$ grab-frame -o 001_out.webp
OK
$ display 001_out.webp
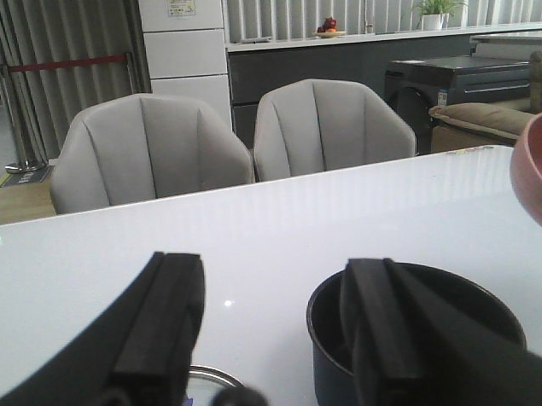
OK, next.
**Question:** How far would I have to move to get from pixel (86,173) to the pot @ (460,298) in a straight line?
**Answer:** 87.4 cm.

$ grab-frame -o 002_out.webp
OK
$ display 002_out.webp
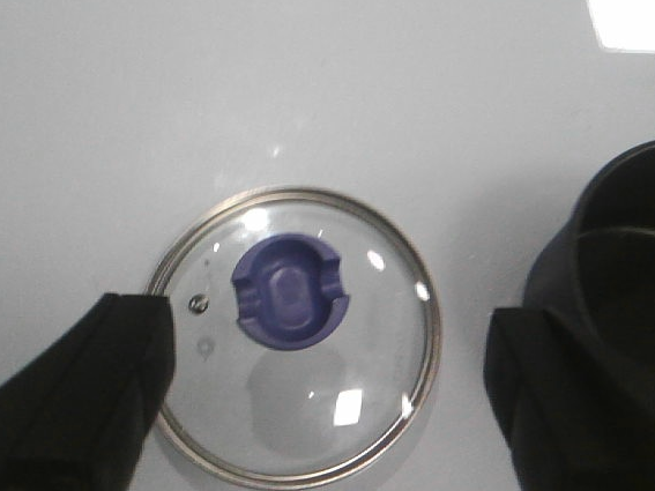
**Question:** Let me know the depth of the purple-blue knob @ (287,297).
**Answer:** 28.0 cm.

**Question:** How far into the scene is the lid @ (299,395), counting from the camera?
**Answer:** 31.6 cm.

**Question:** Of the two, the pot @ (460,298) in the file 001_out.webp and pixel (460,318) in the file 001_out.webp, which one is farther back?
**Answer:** The pot @ (460,298) in the file 001_out.webp.

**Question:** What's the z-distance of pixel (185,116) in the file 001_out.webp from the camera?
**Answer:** 111.2 cm.

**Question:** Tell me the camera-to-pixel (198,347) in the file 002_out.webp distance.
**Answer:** 32.4 cm.

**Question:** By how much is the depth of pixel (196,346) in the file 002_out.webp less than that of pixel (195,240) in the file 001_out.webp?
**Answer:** 36.7 cm.

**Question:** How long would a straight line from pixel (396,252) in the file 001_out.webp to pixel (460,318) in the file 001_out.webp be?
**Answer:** 56.1 cm.

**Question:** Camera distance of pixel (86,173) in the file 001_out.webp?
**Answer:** 99.9 cm.

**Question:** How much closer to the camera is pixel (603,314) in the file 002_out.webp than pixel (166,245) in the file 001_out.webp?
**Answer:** 34.1 cm.

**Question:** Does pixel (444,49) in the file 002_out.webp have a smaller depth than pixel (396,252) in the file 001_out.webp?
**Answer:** Yes.

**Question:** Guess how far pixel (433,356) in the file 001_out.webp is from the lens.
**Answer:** 8.1 cm.

